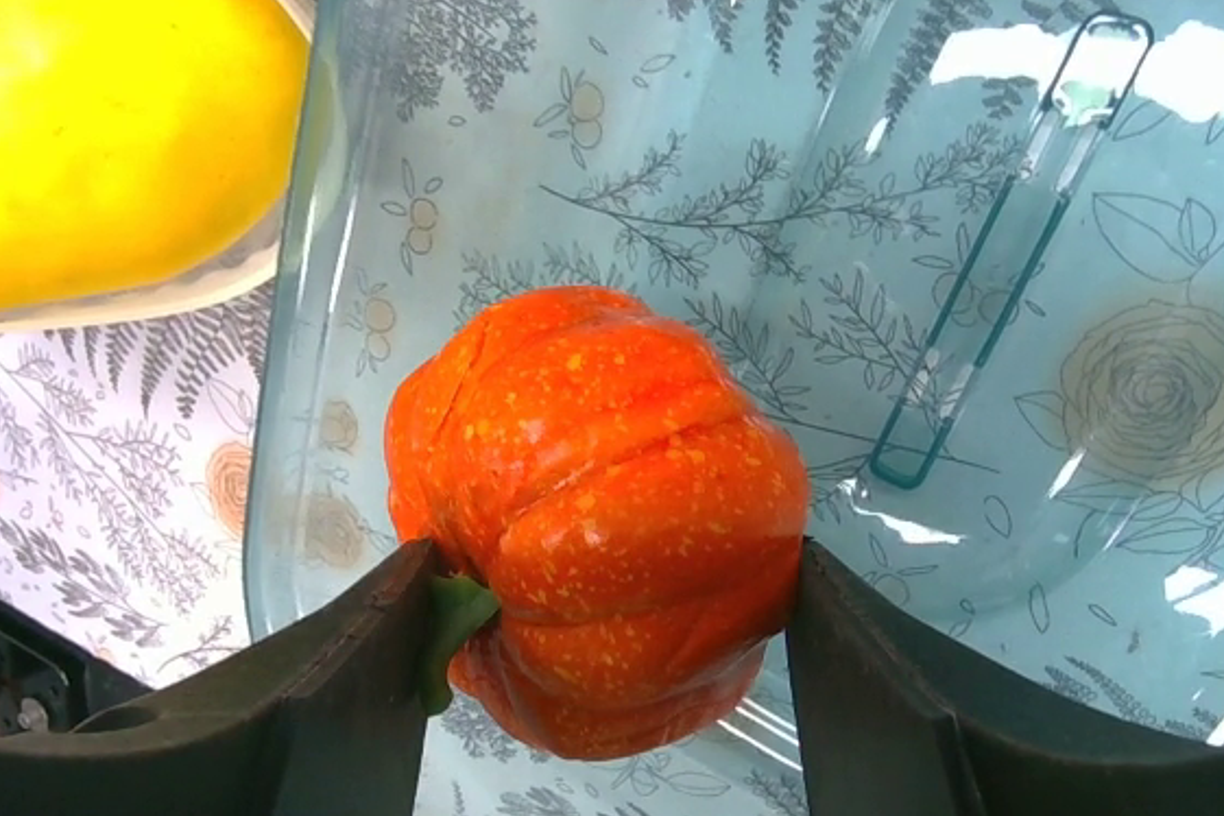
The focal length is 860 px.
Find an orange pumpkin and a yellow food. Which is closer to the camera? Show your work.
Orange pumpkin: at (588, 465), depth ≈ 11.7 cm
Yellow food: at (112, 88), depth ≈ 16.1 cm
Depths: 11.7 < 16.1
Closer to the camera: orange pumpkin
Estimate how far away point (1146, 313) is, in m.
0.181
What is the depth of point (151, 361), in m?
0.320
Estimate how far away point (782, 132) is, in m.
0.204
